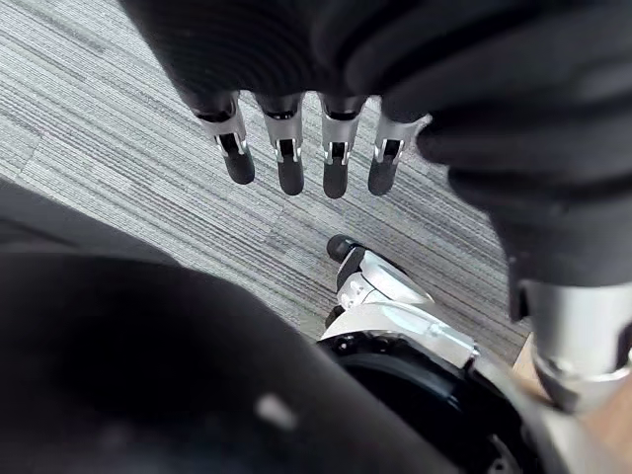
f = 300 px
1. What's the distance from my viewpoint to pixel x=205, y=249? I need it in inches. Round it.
Approximately 23 in
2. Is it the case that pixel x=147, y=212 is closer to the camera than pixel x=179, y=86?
No
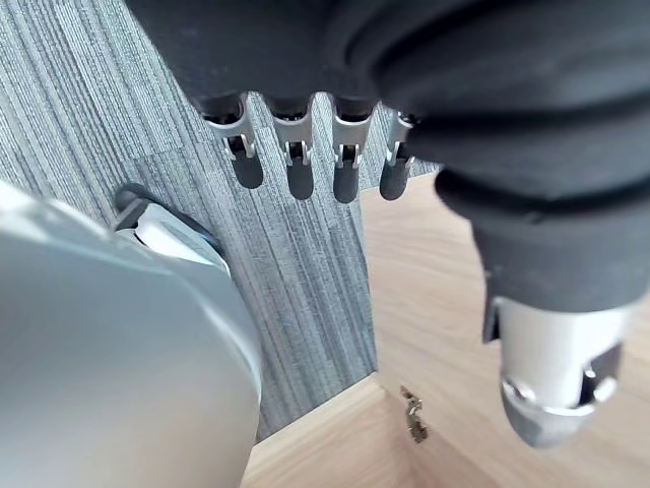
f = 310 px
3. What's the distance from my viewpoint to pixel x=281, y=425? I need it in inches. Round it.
Approximately 25 in
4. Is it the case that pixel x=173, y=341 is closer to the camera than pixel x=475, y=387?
Yes
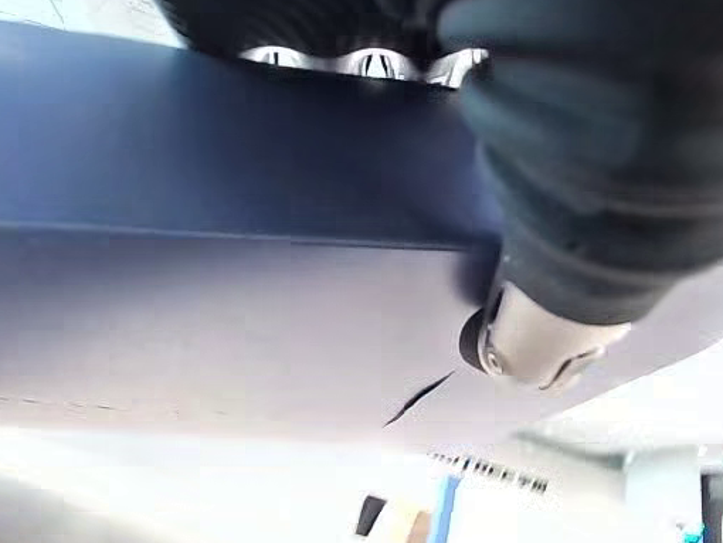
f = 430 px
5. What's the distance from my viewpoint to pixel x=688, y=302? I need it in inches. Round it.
Approximately 4 in
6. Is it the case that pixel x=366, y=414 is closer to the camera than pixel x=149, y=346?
No
